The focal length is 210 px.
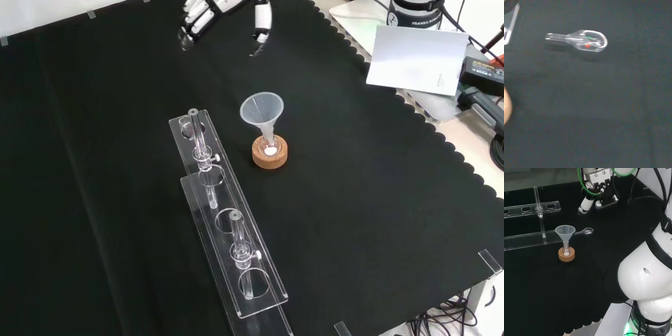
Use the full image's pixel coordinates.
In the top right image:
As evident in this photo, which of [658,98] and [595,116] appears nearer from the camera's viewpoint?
[595,116]

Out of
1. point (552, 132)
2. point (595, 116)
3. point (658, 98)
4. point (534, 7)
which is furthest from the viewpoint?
point (534, 7)

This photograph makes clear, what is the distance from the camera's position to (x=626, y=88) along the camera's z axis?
37.3 cm

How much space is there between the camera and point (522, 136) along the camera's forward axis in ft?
1.017

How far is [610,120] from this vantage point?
1.125ft

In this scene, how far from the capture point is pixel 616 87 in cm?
37.1

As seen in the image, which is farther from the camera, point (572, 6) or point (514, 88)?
point (572, 6)

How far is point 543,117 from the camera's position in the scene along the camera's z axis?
32.7 cm

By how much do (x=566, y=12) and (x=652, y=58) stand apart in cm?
19.1

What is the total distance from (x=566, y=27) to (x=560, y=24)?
0.013 meters

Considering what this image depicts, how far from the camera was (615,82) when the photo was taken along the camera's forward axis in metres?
0.375

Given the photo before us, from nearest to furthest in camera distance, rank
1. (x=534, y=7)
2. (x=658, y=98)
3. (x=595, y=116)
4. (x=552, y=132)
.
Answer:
(x=552, y=132) → (x=595, y=116) → (x=658, y=98) → (x=534, y=7)

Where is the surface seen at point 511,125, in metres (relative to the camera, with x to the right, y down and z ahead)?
(-0.112, 0.061, 0.314)

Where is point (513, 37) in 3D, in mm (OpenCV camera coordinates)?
(-131, -82, 379)

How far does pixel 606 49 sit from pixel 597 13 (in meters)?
0.087

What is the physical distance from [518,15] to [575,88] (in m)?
0.178

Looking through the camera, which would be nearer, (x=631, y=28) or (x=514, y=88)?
(x=514, y=88)

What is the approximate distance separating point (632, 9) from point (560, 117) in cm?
28.0

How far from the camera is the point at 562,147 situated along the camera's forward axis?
31.2cm

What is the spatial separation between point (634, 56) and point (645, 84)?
6.1 centimetres

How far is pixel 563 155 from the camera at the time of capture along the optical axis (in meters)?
0.308

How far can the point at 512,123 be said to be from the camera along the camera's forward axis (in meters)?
0.315

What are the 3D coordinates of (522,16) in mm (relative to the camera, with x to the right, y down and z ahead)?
(-122, -126, 401)
